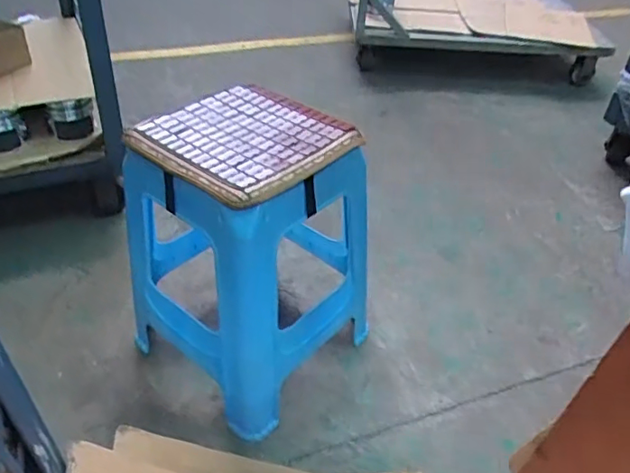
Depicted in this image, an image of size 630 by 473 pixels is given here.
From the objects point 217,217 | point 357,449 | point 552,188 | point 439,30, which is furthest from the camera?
point 439,30

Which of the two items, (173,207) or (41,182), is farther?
(41,182)

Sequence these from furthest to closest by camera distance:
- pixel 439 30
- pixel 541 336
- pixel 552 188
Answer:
1. pixel 439 30
2. pixel 552 188
3. pixel 541 336

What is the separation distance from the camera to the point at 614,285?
1225mm

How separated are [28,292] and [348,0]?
1.383 m

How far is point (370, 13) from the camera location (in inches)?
70.04

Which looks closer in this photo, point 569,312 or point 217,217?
point 217,217

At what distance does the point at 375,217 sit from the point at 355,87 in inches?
23.32

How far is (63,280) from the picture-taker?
1.136 metres

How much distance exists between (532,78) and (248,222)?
60.92 inches

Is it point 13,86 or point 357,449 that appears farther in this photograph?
point 13,86

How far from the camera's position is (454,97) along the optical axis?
6.152ft

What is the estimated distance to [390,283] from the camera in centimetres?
119.2

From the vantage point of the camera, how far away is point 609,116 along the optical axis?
1.542m

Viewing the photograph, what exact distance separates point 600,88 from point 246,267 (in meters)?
1.708

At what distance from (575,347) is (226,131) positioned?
83.8 centimetres

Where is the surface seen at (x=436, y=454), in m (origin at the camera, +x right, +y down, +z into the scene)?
(0.210, 0.377, 0.928)

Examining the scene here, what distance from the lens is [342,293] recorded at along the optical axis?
3.293ft

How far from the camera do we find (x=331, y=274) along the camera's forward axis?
1.208m

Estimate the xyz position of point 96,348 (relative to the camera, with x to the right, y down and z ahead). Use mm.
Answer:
(-423, 217, 1036)

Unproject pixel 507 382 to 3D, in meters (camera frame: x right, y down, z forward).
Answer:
(0.374, 0.283, 1.041)

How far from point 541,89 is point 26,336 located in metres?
1.742

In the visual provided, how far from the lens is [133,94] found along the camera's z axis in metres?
1.752
